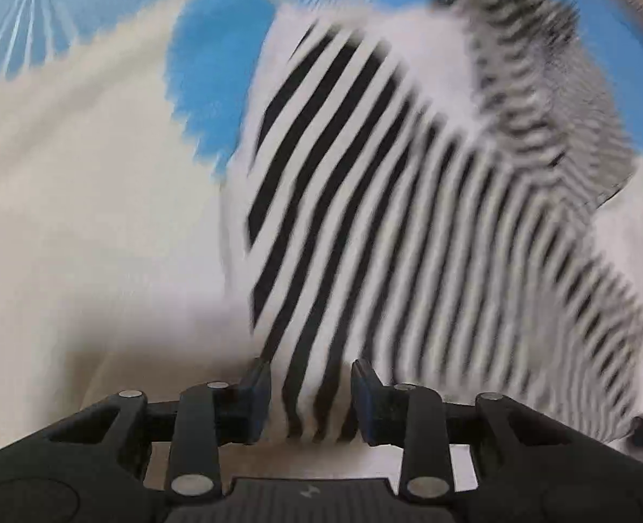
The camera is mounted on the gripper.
closest to lens, the small black-and-white striped garment at <410, 214> or the spot at pixel <616, 269> = The small black-and-white striped garment at <410, 214>.
the spot at pixel <124, 337> depth value = 16.3 cm.
the spot at pixel <27, 29> range from camera = 17.3 cm.
the spot at pixel <364, 232> distance from viewpoint = 21.5 cm.
lens-to-spot at pixel <192, 146> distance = 19.4 cm.
the spot at pixel <208, 142> distance to camera = 19.8 cm.
